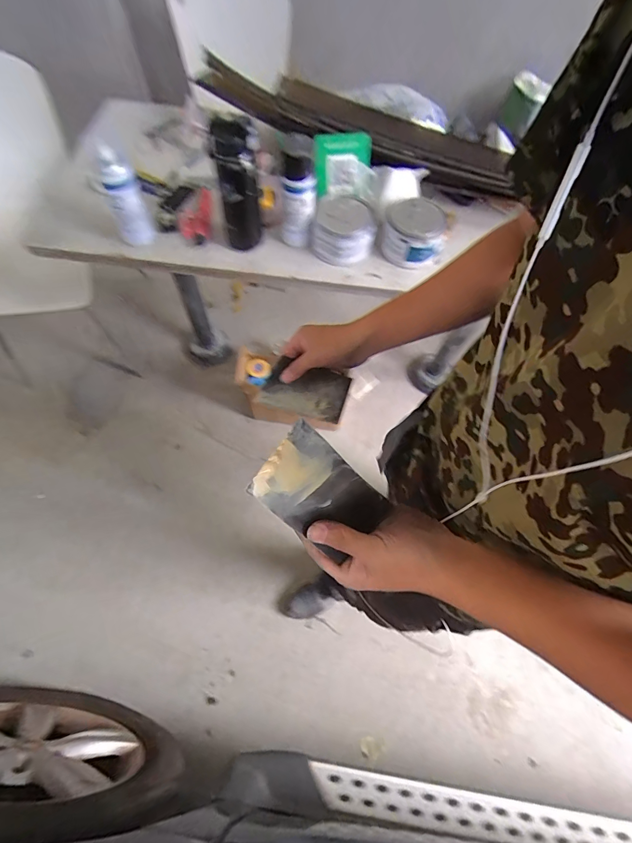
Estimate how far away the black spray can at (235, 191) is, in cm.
77.1
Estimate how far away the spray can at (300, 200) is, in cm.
81.1
